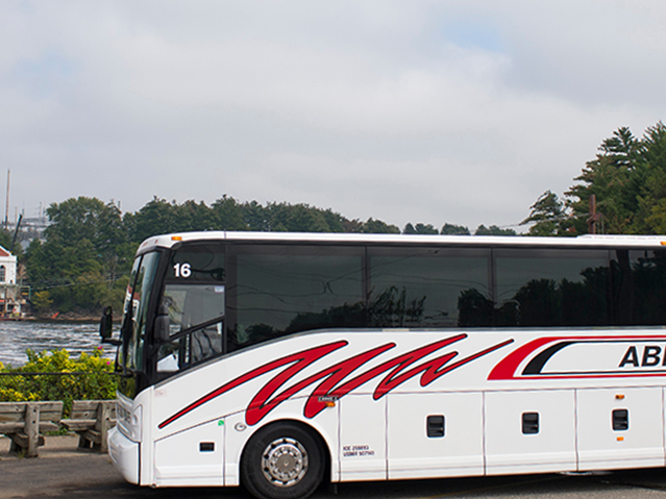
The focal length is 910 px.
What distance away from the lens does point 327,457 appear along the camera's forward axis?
10.7 meters

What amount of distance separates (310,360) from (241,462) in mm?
1388

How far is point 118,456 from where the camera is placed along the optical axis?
10.6m

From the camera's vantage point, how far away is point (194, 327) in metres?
10.3

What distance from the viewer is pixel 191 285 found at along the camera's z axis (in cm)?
1026

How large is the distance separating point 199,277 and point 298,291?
116 centimetres

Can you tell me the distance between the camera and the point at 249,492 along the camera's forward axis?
10426mm

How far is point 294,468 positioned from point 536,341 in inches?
132

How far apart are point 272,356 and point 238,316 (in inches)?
24.0

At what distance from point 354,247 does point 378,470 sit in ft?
8.61

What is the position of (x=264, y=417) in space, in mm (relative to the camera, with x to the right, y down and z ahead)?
(-788, 1914, 10392)

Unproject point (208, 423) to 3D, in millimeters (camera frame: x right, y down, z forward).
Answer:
(-1400, 1960, 10251)

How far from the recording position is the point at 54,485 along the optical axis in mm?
11449

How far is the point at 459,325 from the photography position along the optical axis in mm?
11042

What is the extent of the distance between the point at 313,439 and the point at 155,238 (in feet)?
9.96

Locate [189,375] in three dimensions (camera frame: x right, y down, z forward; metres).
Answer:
(-1.62, 1.42, 10.23)

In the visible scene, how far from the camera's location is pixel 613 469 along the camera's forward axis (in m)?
11.8

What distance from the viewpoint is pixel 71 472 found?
1258 cm
